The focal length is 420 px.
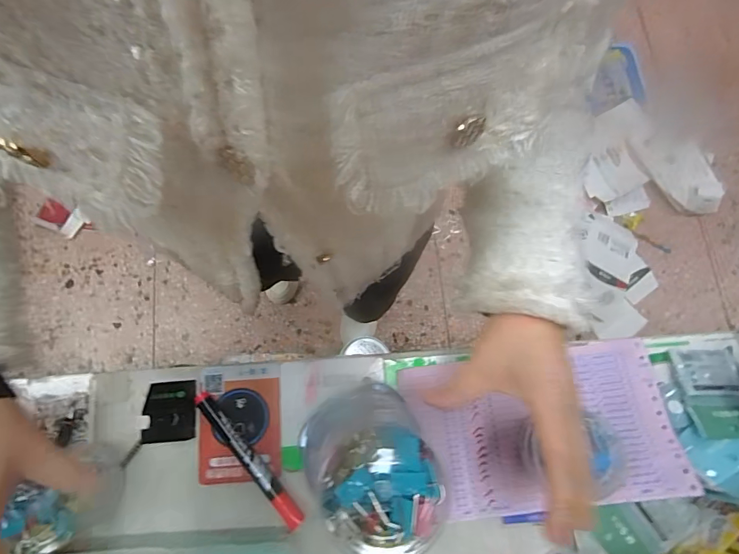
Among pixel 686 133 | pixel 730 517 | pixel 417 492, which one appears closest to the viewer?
pixel 417 492

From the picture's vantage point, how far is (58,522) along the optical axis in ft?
1.041

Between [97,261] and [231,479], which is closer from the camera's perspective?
[231,479]

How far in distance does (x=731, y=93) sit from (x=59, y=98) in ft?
7.186

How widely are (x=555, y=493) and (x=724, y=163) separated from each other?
1794 millimetres

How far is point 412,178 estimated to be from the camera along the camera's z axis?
20.4 cm

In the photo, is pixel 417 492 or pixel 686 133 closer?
pixel 417 492

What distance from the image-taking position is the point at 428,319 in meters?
1.351

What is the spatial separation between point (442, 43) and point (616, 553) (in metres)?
0.437

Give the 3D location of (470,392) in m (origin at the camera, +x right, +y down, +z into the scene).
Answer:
(0.068, 0.078, 0.284)

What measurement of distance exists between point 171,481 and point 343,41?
1.287ft

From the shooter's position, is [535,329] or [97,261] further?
[97,261]

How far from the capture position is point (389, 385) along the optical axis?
0.404m

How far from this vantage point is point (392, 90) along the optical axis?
0.563 ft

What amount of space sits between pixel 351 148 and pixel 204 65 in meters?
0.062

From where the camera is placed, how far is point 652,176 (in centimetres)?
143.0

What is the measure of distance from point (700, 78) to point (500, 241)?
78.87 inches

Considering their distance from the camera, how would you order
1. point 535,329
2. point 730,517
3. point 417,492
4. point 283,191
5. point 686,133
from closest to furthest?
point 283,191 < point 417,492 < point 535,329 < point 730,517 < point 686,133

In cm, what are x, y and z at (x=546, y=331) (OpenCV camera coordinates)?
(11.7, 3.6, 28.1)

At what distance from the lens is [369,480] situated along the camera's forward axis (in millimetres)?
227

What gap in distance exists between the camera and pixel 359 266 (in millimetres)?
349

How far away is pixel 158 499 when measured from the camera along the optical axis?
38.0cm

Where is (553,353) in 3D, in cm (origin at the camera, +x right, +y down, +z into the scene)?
(12.1, 5.0, 27.7)
